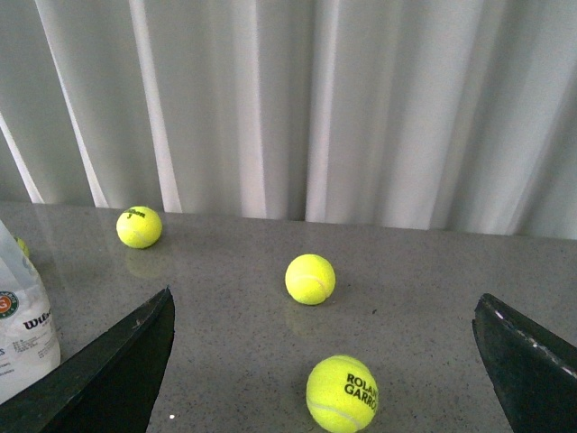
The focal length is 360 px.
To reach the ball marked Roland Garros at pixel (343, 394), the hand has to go right.
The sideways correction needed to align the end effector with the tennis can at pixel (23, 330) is two hundred forty millimetres left.
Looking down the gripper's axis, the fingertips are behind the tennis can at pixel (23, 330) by one hundred forty-five millimetres.
